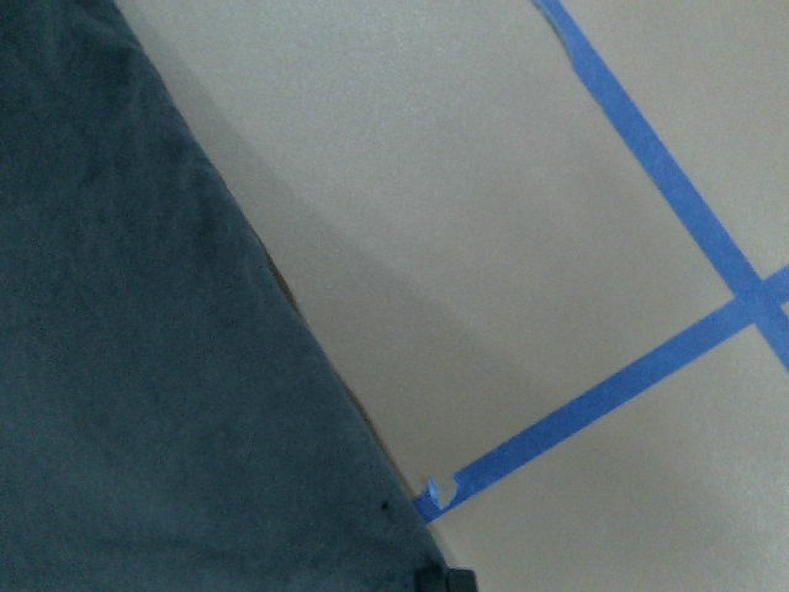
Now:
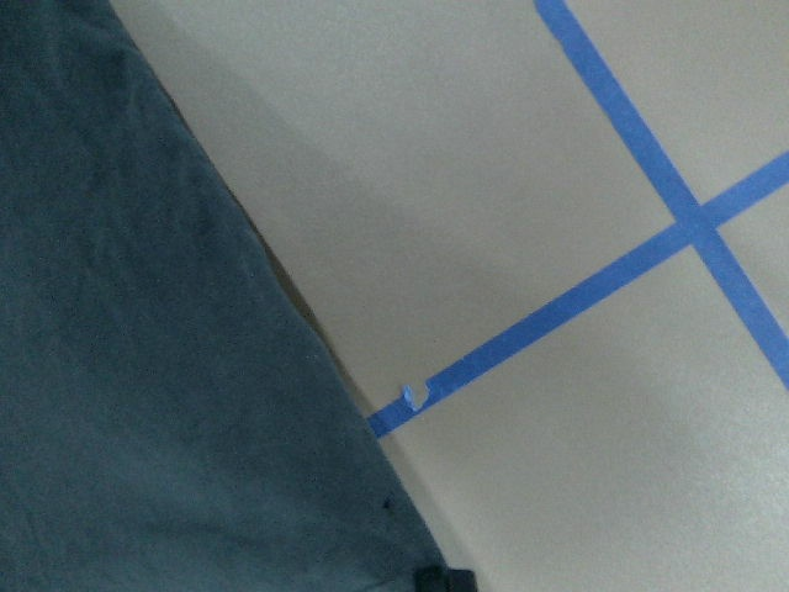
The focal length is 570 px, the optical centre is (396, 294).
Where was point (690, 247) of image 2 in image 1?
[753, 326]
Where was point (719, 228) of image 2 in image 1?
[784, 306]
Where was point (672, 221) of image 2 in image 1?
[731, 297]
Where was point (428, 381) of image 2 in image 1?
[456, 475]
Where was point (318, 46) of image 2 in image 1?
[339, 107]
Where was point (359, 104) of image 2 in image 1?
[382, 167]
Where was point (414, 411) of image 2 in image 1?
[440, 509]
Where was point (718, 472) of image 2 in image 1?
out of view
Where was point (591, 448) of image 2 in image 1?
[645, 556]
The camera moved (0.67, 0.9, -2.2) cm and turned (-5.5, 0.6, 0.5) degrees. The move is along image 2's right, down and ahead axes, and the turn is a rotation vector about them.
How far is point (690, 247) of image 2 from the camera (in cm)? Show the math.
Match in image 1: (753, 326)
Lens distortion: small
Without the rotation = (753, 326) rotated by (5.5, -0.6, -0.5) degrees = (745, 268)
Parallax in x = 745 - 690 = 55 px
Pixels from centre = 745 - 396 = 349 px
Depth = (focal length × move right - pixels from centre × move ahead) / parallax = (570 × 0.67 - 349 × (-2.2)) / 55 = (381.9 - (-767.8)) / 55 = 1149.7 / 55 = 20.9 cm
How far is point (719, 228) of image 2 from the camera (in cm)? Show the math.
Match in image 1: (784, 306)
Lens distortion: small
Without the rotation = (784, 306) rotated by (5.5, -0.6, -0.5) degrees = (776, 248)
Parallax in x = 776 - 719 = 57 px
Pixels from centre = 776 - 396 = 380 px
Depth = (focal length × move right - pixels from centre × move ahead) / parallax = (570 × 0.67 - 380 × (-2.2)) / 57 = (381.9 - (-836)) / 57 = 1217.9 / 57 = 21.4 cm
